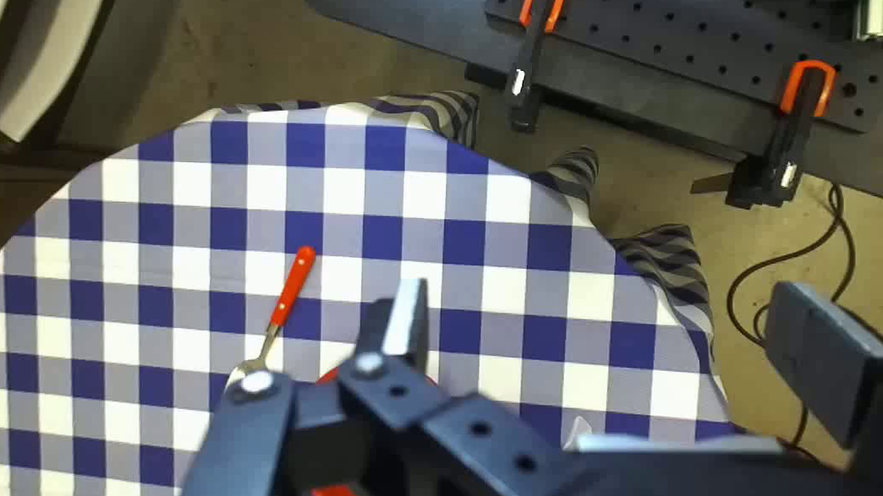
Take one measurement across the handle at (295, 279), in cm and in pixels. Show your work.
Actual span ≈ 8.8 cm
Edges: (277, 326), (309, 246)
Apparent span = √((309 − 277)² + (326 − 246)²) = 86 px
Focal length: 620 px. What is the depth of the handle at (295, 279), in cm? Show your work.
Distance = focal length × actual span ÷ apparent span = 620 × 8.8 ÷ 86 = 63.4 cm
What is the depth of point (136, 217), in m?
0.65
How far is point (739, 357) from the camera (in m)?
1.28
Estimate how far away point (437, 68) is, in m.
1.30
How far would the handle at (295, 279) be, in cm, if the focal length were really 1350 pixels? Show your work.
Distance = focal length × actual span ÷ apparent span = 1350 × 8.8 ÷ 86 = 138.1 cm
